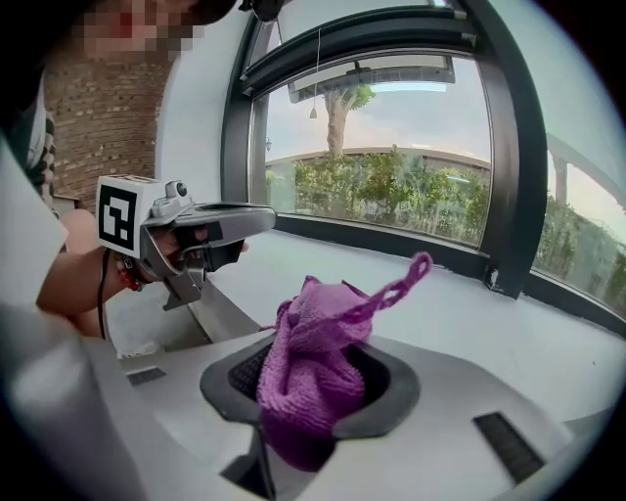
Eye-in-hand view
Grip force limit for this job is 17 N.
Taking depth into account, what's the distance between the spot at pixel (234,169) and the spot at pixel (316,337)? Round it. Tell me briefly.
Just about 28 inches.
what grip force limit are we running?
The grip force limit is 17 N.
what depth is the spot at pixel (210,250) at
Round it. Tell me briefly.
It's 7 inches away.
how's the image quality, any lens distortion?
Strong fisheye distortion, dark corners
How far is the cloth near (311,363) from the spot at pixel (293,237)? Round it. Tell me briefly.
I'd say 15 inches.
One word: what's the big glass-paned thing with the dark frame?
Window
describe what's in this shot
A purple cloth is held in a dark gripper in front of a window with greenery outside, while a person on the left holds another gripper device with a square black-and-white marker on it.
